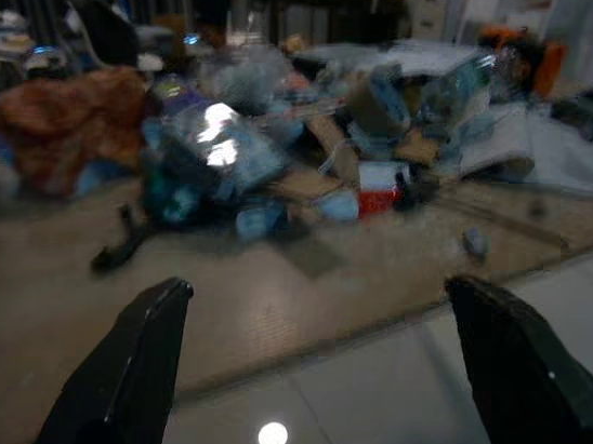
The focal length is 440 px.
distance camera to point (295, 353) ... 24.9 centimeters
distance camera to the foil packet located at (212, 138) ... 37.3 centimeters
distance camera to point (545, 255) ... 34.7 centimeters
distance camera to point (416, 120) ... 55.4 centimeters
